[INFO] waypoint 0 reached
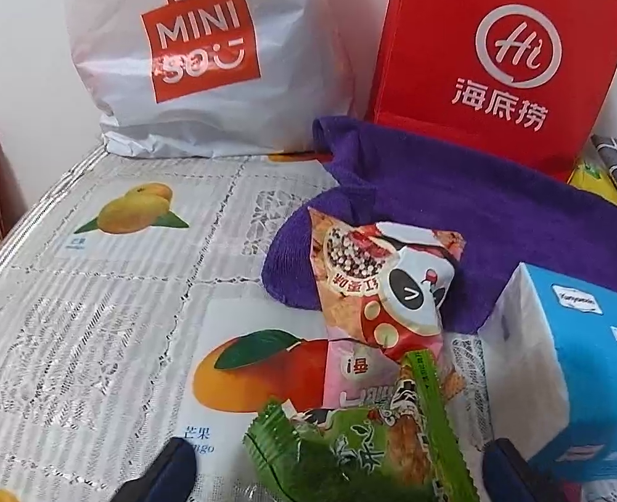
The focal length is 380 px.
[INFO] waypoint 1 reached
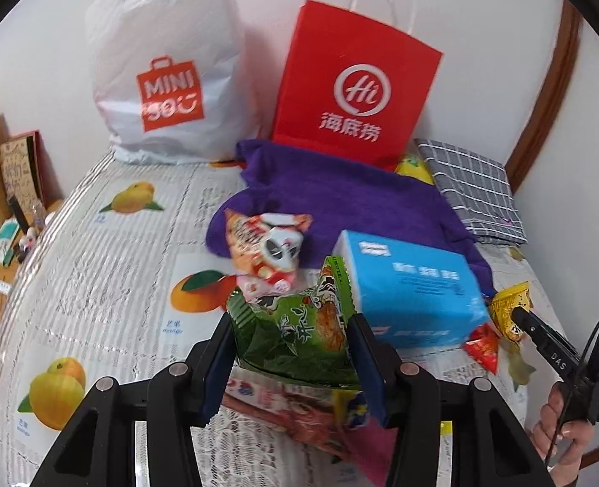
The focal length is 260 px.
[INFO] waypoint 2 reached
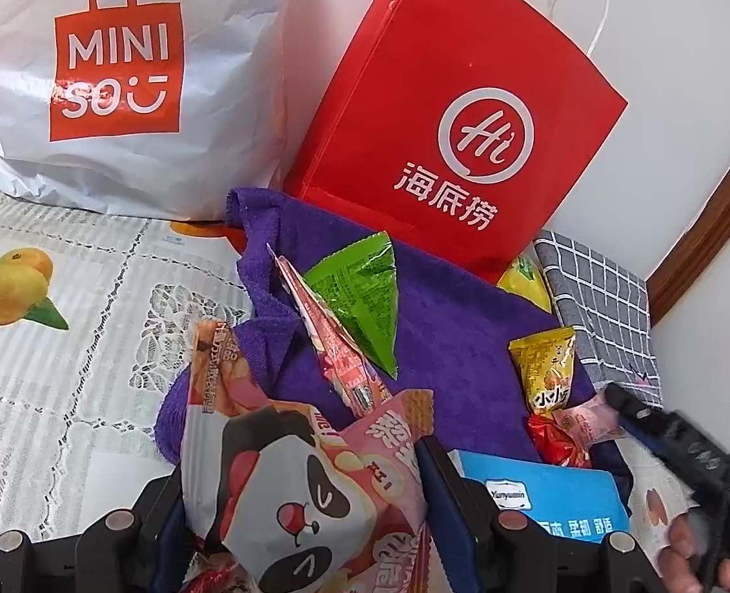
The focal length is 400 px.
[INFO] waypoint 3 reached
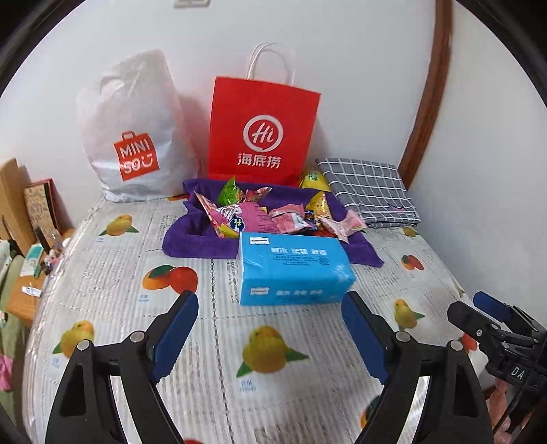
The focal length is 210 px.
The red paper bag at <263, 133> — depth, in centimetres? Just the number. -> 40.8
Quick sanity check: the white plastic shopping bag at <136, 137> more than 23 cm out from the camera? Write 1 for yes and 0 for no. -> 1
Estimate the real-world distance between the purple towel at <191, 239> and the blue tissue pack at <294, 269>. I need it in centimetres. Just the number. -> 15.7
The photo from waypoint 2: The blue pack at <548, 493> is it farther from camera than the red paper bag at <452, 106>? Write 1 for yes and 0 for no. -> 0
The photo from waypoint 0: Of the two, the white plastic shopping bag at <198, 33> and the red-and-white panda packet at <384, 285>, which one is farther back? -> white plastic shopping bag
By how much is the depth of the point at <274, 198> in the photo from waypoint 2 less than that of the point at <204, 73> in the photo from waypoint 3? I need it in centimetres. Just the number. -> 9.3
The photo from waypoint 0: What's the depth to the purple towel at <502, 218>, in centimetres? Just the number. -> 30.4
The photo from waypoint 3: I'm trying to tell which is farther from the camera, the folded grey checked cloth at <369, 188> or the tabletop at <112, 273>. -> folded grey checked cloth
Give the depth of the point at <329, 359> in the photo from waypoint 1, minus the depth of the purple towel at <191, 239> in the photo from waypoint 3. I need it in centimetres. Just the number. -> -20.5
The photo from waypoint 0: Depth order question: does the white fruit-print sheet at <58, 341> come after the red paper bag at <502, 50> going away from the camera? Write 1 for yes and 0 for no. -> 0
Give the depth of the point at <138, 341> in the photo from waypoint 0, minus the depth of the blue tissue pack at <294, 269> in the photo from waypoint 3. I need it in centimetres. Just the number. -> -8.5
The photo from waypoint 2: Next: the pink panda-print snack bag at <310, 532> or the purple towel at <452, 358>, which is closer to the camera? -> pink panda-print snack bag
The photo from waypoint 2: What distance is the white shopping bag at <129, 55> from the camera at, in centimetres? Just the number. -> 17.3
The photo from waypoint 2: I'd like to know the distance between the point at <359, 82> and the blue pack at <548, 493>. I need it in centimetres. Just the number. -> 27.9
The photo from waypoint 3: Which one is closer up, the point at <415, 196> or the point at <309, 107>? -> point at <309, 107>
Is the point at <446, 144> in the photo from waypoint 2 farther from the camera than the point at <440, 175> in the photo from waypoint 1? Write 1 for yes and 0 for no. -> 0
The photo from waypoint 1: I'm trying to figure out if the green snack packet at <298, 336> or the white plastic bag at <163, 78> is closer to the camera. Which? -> green snack packet
